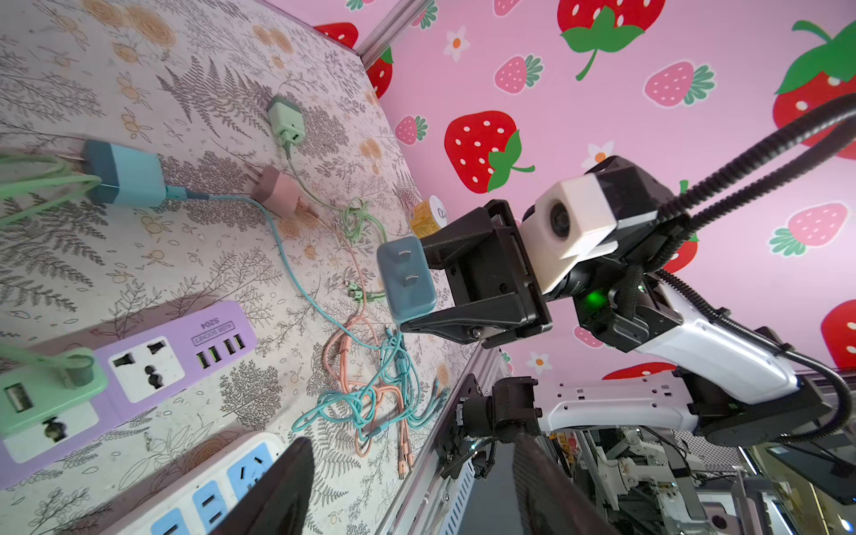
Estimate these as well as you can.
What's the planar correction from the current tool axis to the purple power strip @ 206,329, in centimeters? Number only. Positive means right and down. (-17.3, 5.9)
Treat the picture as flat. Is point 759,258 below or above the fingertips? above
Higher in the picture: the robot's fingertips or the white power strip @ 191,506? the robot's fingertips
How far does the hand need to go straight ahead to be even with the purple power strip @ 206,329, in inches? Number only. 5.9
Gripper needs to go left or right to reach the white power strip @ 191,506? left
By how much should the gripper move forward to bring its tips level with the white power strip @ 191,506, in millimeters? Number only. 63
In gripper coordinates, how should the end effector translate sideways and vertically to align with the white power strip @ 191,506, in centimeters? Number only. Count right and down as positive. (-15.7, 14.1)
